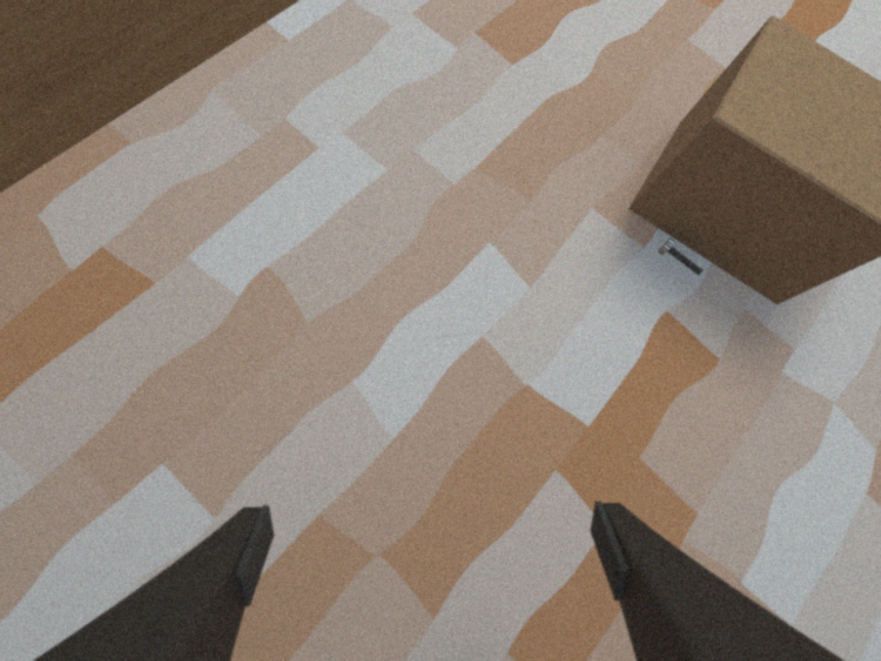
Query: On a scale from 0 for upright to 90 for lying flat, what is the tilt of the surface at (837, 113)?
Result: 90°.
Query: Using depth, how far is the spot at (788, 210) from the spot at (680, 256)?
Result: 40mm.
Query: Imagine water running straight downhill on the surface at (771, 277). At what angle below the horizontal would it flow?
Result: 90°.
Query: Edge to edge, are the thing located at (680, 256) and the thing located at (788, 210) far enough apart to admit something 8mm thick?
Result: No.
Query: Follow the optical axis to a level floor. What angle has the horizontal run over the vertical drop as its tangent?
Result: 20°.
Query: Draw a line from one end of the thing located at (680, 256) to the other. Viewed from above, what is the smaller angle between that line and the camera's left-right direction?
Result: 39°.
